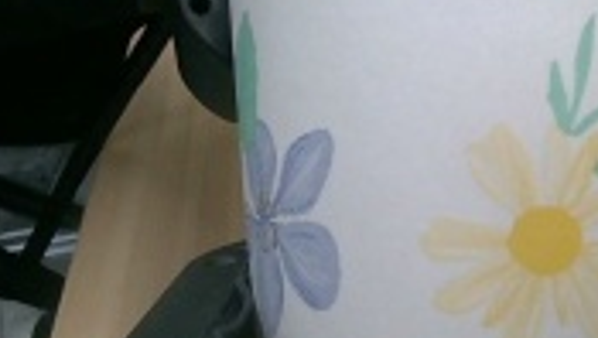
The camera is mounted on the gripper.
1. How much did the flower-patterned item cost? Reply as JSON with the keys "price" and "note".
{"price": null, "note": "I can't tell the price from a photo."}
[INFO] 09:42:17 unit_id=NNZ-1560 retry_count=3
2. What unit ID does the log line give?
NNZ-1560
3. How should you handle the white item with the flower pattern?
I should grip it gently and evenly so that its printed surface isn't scratched or creased.
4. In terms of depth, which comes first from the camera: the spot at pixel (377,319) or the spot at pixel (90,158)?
the spot at pixel (377,319)
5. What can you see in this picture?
A white surface decorated with purple and yellow flowers and green leaves fills the right side, with dark gripper parts, a light wooden surface and dark shapes to its left.
